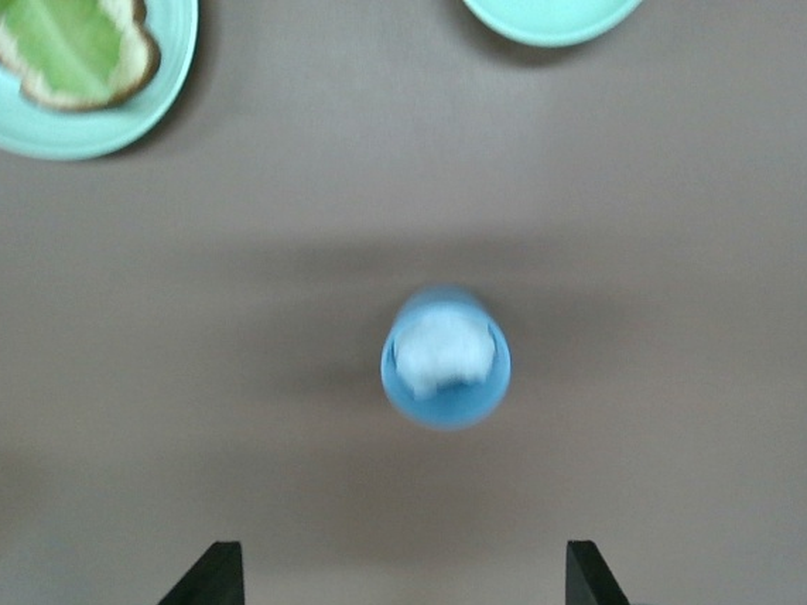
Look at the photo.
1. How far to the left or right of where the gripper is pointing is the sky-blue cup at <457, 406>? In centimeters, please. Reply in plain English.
2 cm right to line up with the sky-blue cup at <457, 406>.
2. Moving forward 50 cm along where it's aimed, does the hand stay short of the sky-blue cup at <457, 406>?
no
